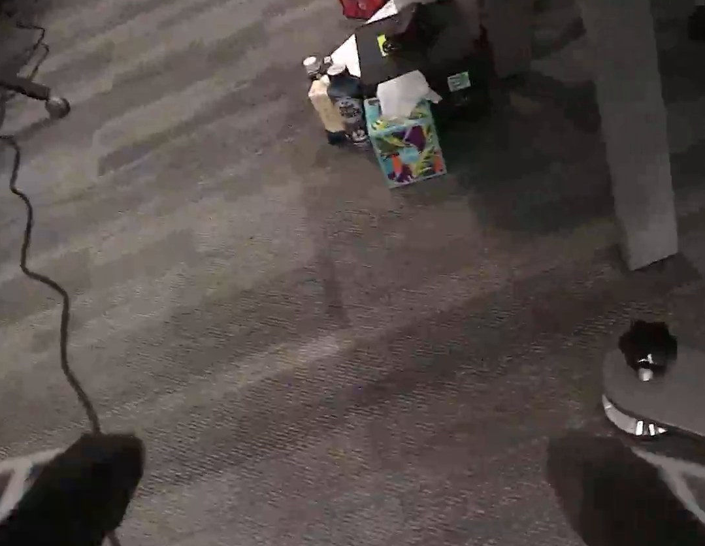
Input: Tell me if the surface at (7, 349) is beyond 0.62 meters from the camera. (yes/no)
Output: yes
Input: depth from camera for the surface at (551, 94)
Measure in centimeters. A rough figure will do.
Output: That's 119 centimeters.
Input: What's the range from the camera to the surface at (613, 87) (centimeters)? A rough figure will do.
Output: It's roughly 76 centimeters from the lens.
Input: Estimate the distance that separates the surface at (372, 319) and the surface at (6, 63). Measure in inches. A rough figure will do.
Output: Just about 79 inches.
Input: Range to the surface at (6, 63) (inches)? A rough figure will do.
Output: 88 inches.
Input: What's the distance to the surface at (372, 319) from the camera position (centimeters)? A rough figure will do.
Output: Estimated at 100 centimeters.
